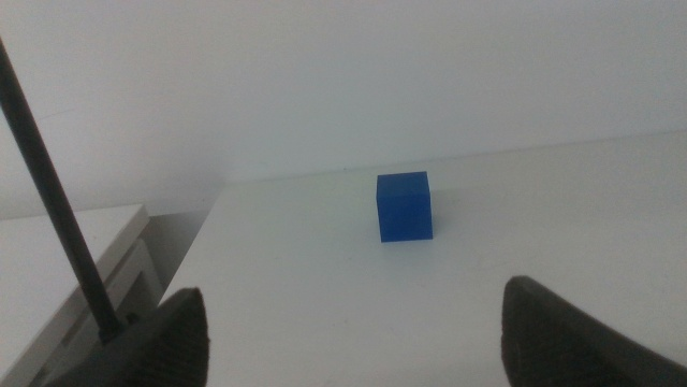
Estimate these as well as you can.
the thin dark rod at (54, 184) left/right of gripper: Left.
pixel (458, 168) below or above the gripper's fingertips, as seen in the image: Above.
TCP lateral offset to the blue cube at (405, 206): 2.2 inches right.
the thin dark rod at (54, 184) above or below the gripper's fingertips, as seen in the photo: Above.
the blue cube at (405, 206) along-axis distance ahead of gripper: 12.6 inches.
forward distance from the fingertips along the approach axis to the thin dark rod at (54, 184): 11.7 inches.
